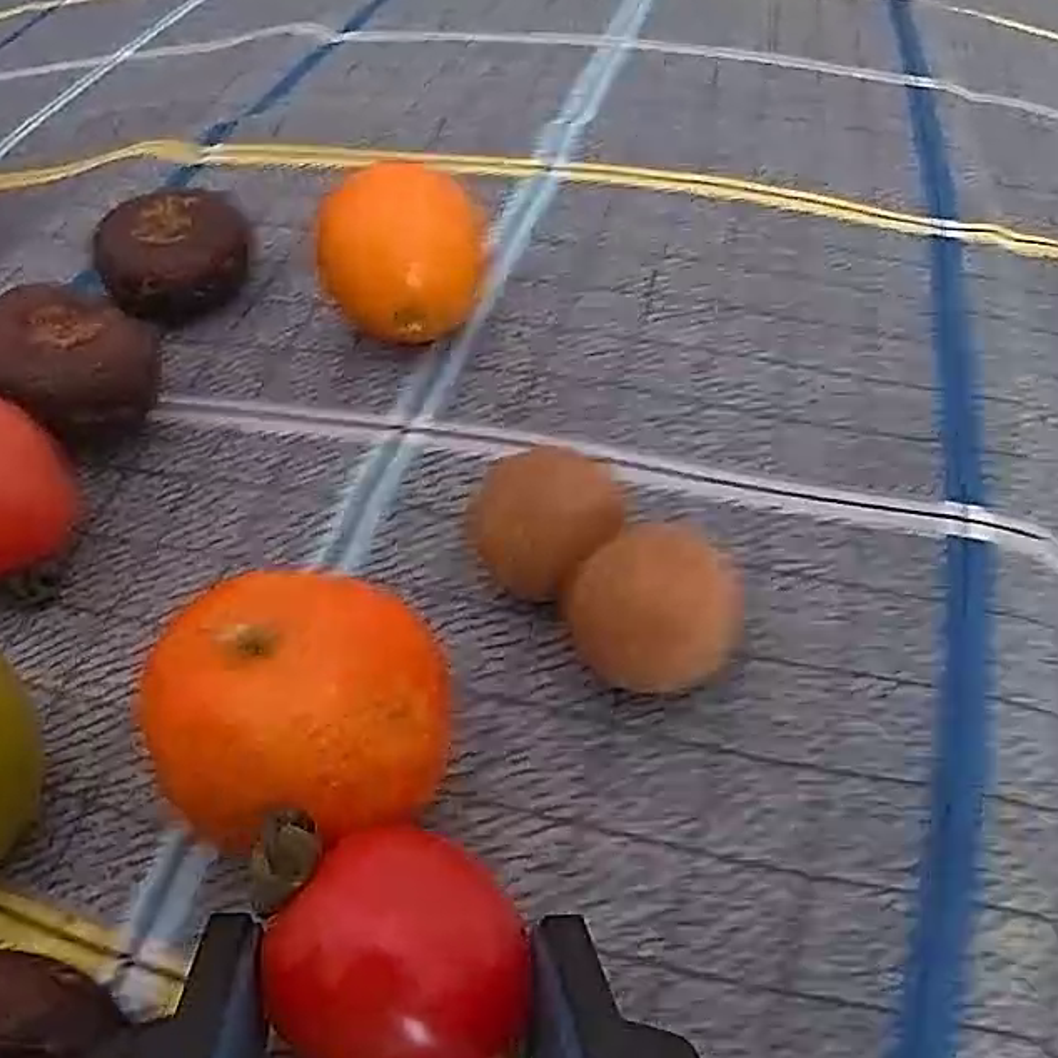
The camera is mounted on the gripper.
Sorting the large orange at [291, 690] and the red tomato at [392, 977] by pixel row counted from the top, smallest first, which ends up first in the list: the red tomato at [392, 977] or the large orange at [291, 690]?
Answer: the large orange
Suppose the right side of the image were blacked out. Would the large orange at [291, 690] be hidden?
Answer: no
